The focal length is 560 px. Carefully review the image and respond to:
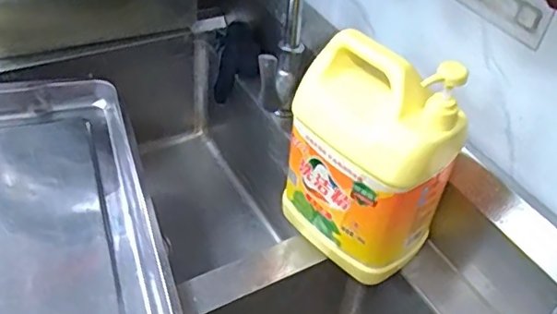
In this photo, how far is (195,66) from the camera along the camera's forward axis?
3.849ft

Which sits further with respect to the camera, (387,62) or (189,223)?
(189,223)

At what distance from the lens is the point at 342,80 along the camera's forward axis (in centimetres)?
64.7

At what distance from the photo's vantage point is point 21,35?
100.4 centimetres

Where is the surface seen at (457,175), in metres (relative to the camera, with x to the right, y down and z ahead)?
(0.232, 0.023, 0.727)

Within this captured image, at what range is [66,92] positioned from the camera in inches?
36.79

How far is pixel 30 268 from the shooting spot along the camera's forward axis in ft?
2.324

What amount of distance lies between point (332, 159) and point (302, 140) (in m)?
0.053

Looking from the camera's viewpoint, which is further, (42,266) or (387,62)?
(42,266)

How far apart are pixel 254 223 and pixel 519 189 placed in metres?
0.580

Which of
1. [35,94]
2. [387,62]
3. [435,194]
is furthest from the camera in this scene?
[35,94]

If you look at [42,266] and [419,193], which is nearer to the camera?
[419,193]

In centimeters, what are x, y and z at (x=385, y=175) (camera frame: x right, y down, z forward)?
(11.6, 2.0, 60.5)

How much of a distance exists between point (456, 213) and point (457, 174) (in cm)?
8.9

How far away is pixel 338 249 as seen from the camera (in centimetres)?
73.1

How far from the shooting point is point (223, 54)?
3.630 feet

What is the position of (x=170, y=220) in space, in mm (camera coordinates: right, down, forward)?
(-219, 127, 1132)

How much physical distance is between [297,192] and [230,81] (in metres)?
0.432

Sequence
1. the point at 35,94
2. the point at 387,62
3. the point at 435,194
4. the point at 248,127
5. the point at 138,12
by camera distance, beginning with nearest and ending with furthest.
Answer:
the point at 387,62 → the point at 435,194 → the point at 35,94 → the point at 138,12 → the point at 248,127

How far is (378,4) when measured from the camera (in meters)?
0.830

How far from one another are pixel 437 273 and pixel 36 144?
641 millimetres

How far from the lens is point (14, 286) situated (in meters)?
0.690

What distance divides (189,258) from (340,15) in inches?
21.99
